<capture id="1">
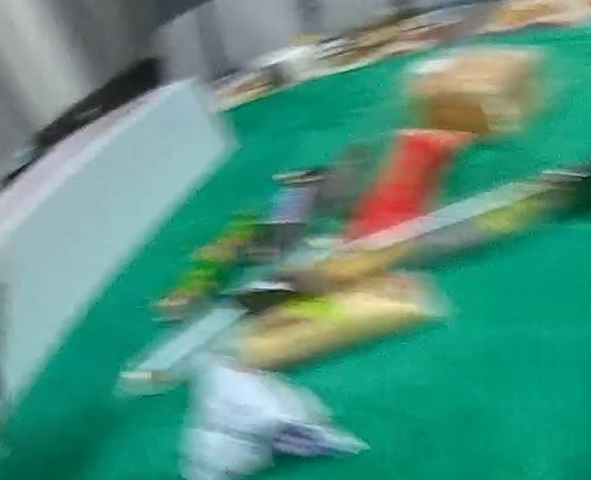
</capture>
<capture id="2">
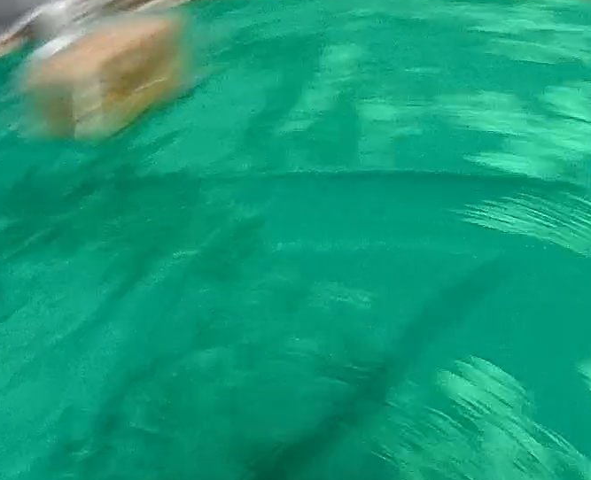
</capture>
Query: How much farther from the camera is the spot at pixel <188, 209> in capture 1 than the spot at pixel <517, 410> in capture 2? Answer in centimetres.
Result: 37.5 centimeters.
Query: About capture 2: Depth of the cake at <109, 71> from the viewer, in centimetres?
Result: Approximately 26.4 centimeters.
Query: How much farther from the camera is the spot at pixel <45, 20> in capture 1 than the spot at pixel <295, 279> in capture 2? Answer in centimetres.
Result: 164.3 centimeters.
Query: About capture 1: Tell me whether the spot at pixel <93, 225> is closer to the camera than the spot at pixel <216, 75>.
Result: Yep.
